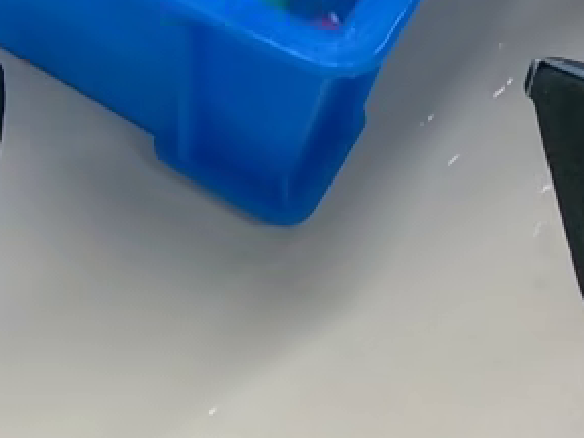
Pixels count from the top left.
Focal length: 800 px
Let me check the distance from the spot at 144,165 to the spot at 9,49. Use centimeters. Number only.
5.4
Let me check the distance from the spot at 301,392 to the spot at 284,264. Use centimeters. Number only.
3.4
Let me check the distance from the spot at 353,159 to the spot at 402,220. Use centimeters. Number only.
2.2
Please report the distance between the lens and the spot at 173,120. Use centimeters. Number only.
20.7
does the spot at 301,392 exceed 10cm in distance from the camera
Yes
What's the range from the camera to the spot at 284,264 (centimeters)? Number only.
21.9
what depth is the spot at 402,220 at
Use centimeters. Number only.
22.8
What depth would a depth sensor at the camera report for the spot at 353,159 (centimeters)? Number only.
23.3
